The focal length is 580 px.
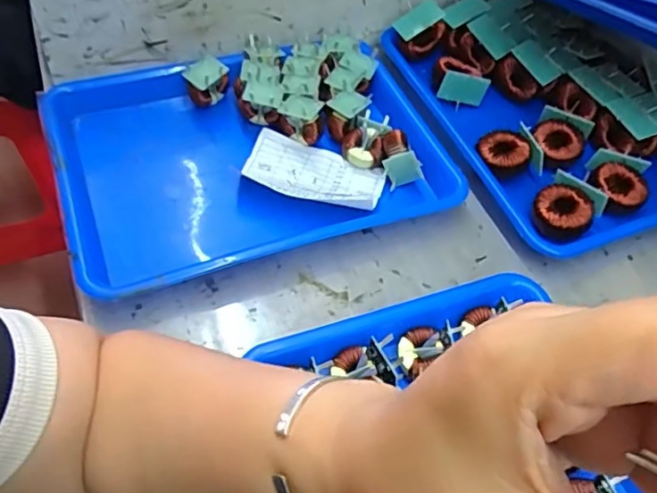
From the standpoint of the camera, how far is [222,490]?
236 mm

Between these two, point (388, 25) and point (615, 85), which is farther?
point (388, 25)

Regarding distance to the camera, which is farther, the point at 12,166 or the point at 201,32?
the point at 12,166

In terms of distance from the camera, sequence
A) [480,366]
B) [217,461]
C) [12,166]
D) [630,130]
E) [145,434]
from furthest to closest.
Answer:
1. [12,166]
2. [630,130]
3. [145,434]
4. [217,461]
5. [480,366]

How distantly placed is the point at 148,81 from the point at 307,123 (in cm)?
17.4

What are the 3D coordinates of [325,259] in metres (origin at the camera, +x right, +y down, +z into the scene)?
(-0.003, 0.011, 0.493)

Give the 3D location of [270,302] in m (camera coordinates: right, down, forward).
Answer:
(-0.046, 0.044, 0.461)

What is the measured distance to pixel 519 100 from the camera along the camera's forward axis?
62.5 cm

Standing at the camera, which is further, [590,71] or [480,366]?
[590,71]

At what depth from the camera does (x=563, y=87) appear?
596 millimetres

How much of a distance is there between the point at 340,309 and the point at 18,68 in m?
0.67

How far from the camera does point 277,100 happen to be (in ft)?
1.78

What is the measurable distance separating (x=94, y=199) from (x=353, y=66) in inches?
11.07

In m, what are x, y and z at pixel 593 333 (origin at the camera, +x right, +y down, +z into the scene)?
(0.055, 0.018, 0.121)

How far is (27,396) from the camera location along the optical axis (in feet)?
0.86

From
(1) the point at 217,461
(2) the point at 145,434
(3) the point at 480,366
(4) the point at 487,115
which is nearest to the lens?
(3) the point at 480,366

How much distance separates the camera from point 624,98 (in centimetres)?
56.3

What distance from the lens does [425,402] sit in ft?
0.51

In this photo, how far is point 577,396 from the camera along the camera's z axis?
0.12 meters

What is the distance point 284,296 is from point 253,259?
0.128ft

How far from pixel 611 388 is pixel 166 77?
548 millimetres

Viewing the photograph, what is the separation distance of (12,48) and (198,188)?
1.683 ft

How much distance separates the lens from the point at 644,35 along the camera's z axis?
0.50m
